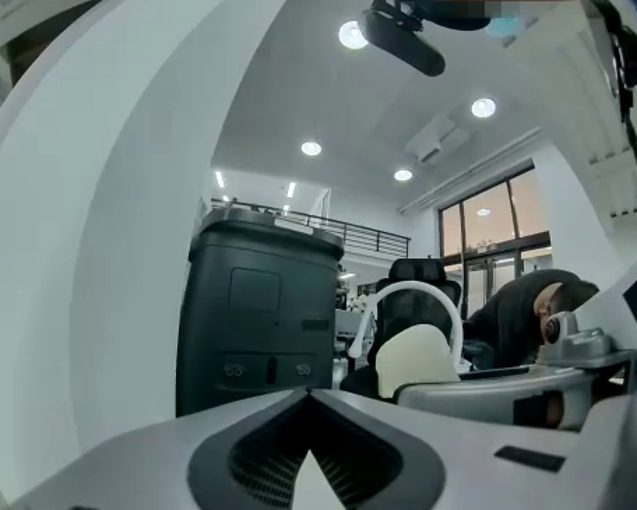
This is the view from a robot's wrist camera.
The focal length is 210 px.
Tell me how much more distant the point at (x=324, y=241) is than the soap at pixel (x=416, y=358). No need to be exact.
592 millimeters.
In this image, which is closer: the point at (x=458, y=186) or the point at (x=380, y=308)?
The point at (x=380, y=308).
Range to the point at (x=221, y=241)? No need to be exact.
586 millimeters.
